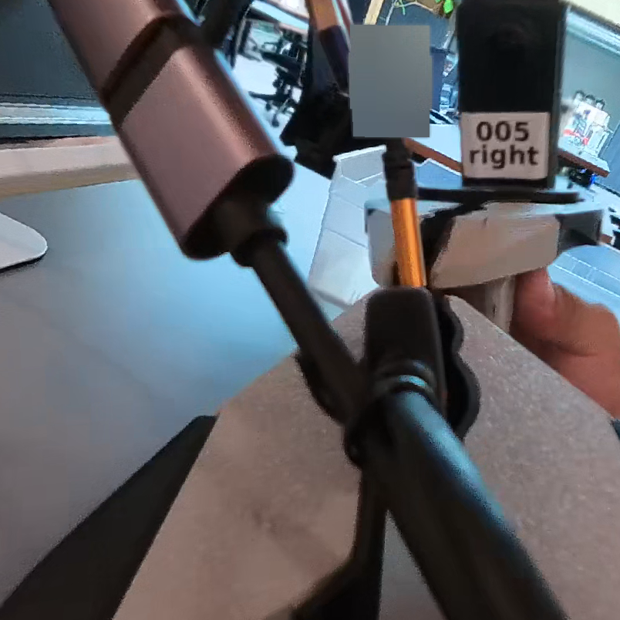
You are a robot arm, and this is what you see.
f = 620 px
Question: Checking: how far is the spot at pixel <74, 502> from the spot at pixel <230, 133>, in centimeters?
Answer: 20.7 centimeters

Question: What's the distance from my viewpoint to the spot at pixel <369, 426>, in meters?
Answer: 0.072 meters

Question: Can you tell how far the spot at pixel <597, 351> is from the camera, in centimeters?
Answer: 24.3 centimeters

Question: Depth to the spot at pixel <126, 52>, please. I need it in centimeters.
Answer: 8.5 centimeters

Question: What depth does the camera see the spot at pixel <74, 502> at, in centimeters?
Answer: 24.6 centimeters

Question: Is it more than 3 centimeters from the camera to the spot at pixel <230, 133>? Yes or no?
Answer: yes

